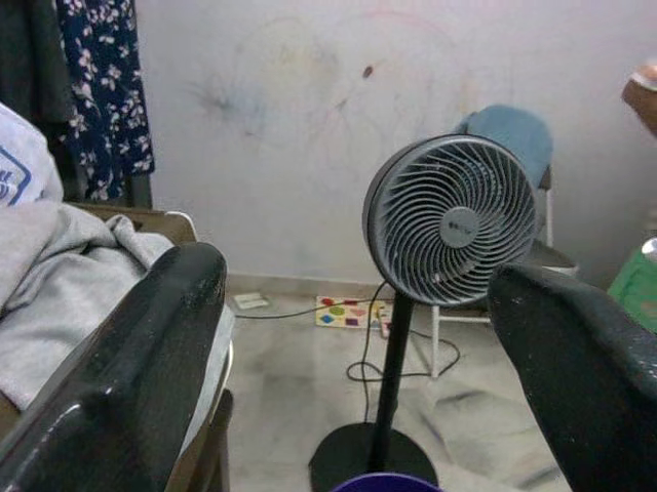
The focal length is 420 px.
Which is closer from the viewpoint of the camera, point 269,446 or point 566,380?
point 566,380

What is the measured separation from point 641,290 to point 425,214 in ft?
2.520

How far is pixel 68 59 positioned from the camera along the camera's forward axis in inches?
32.52

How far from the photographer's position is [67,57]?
0.823 meters

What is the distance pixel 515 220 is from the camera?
62.1 cm

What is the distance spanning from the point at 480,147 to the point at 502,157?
37 millimetres

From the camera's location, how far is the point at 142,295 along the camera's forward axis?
0.070 m

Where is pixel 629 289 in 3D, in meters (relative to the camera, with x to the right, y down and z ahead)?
(0.752, 0.105, 1.051)

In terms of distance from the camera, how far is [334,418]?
1108mm

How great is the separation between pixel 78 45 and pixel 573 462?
1.039 m

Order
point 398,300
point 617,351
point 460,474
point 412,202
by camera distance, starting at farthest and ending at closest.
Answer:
point 460,474, point 398,300, point 412,202, point 617,351

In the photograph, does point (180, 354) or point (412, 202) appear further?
point (412, 202)

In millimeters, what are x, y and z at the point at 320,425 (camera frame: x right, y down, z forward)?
(-27, 461, 1082)

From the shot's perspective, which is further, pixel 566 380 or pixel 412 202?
pixel 412 202

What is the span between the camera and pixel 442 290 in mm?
639

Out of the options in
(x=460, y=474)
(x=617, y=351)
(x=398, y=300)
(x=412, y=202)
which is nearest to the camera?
(x=617, y=351)

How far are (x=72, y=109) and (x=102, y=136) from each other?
8.7 centimetres

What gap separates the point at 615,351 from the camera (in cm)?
6.3

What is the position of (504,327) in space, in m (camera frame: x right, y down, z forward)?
(0.040, 0.019, 0.097)

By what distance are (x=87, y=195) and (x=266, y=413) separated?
0.689 metres

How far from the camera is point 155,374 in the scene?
0.204 ft

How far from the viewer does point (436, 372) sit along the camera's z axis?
1.272 meters

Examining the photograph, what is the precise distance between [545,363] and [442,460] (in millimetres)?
1079
